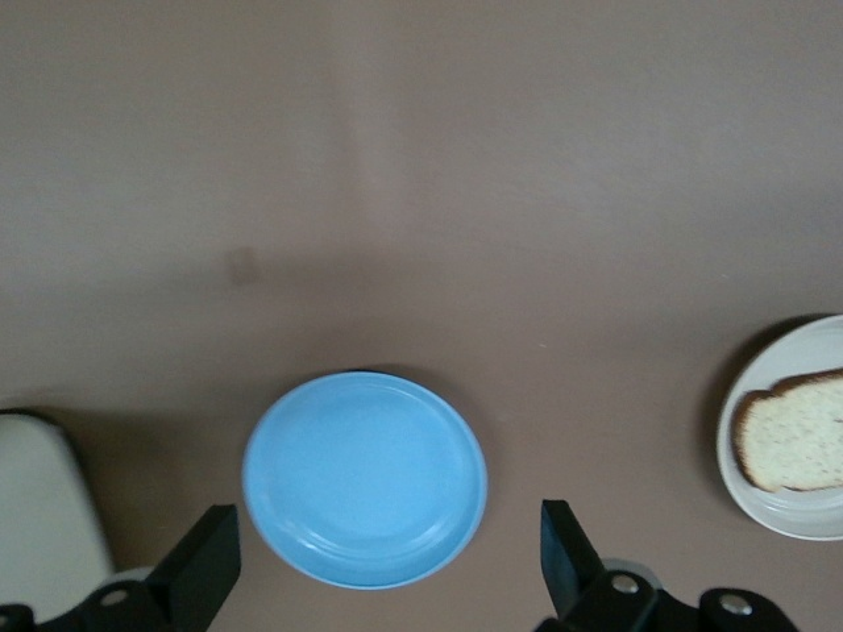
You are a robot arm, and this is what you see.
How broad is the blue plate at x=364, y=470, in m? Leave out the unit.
0.201
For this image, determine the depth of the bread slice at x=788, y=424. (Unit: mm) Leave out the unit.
416
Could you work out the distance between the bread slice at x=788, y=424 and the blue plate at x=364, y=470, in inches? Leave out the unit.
14.0
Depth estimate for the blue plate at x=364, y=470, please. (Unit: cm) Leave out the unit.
43.7
